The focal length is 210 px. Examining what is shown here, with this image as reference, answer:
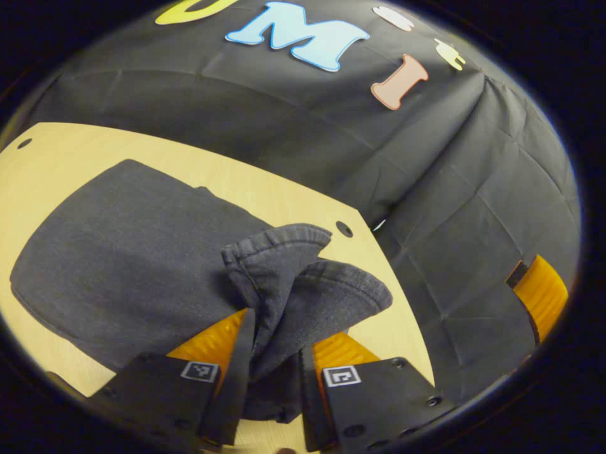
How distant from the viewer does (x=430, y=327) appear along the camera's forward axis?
0.567m

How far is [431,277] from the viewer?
24.19 inches

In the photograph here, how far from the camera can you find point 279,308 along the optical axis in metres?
0.104

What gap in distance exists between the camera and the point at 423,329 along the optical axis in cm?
57.8

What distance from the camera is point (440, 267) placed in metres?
0.588

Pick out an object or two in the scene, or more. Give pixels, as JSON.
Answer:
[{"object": "pale wooden table", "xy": [61, 151]}]

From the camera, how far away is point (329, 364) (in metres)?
0.070

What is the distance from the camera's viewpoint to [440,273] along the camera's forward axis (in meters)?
0.596
